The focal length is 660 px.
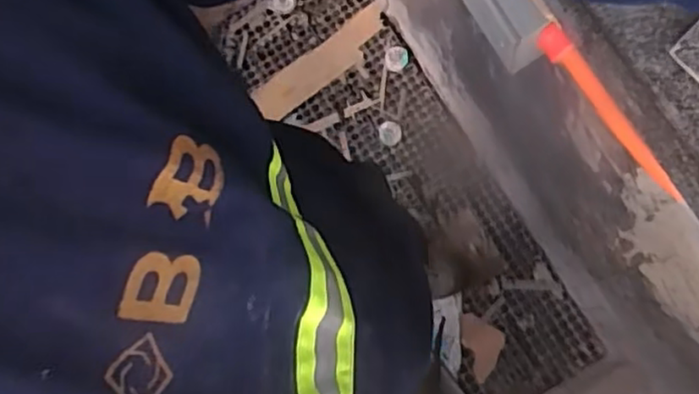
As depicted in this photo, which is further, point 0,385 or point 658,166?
point 658,166

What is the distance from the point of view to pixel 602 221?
2.528 ft

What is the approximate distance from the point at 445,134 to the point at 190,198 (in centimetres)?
133.4

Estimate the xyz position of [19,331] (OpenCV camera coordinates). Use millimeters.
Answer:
(-88, 36, 200)

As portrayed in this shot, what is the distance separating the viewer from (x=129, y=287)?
23.4 centimetres

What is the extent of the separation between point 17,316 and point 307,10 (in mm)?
1575

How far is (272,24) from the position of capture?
5.528ft

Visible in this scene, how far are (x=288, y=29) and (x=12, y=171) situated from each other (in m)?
1.544

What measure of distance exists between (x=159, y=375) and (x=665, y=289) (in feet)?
1.986

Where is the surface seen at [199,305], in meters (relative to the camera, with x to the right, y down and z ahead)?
(-0.053, 0.039, 0.261)

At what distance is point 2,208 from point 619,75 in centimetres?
36.3

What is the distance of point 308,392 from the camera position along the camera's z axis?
320mm

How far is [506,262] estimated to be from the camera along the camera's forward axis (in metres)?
1.425

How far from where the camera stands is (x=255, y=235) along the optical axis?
0.931 ft

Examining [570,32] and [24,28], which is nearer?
[24,28]

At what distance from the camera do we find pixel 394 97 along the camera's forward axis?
1.588 meters

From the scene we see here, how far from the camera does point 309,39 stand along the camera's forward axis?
167.0cm

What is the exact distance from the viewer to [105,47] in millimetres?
218

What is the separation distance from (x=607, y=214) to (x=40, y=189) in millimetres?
667

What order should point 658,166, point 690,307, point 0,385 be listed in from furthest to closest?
point 690,307
point 658,166
point 0,385

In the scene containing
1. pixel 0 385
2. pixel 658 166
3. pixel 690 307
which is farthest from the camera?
pixel 690 307

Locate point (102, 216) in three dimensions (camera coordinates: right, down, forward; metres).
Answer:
(-0.075, 0.005, 0.222)

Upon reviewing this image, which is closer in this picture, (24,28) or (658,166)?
(24,28)
